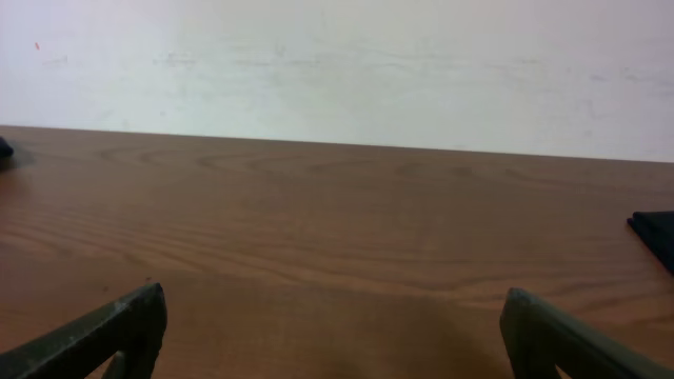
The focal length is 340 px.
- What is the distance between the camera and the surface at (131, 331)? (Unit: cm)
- 7.9 cm
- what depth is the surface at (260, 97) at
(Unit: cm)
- 60.2 cm
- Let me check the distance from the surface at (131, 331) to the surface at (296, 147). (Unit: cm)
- 53.6 cm
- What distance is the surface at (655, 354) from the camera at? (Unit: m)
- 0.262 m
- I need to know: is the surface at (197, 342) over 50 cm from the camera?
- no
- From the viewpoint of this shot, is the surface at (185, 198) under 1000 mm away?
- yes
